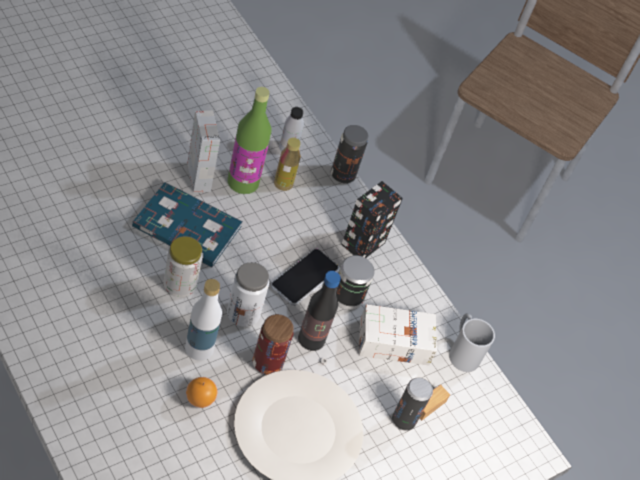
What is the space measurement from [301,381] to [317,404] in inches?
2.31

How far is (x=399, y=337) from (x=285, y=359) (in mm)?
251

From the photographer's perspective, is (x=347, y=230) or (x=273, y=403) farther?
(x=347, y=230)

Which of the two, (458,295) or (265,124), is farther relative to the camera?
(458,295)

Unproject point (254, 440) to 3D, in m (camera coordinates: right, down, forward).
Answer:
(-0.130, 0.398, 2.262)

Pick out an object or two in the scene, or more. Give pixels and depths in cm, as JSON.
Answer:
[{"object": "box", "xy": [397, 335], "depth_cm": 242.0}]

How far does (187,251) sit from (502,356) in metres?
1.59

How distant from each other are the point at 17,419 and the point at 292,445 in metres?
1.22

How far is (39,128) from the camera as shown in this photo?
2.66 meters

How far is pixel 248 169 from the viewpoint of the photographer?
2588 mm

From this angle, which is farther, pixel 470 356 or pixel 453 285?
pixel 453 285

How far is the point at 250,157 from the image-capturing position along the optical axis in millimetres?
2555

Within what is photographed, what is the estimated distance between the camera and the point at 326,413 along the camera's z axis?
2338 mm

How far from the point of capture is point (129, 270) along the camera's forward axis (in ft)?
8.09

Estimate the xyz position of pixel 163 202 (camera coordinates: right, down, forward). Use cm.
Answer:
(-35.3, -8.5, 257.3)

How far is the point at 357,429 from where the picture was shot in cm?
231.8

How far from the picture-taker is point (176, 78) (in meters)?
2.84

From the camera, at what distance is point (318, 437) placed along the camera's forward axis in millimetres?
2301
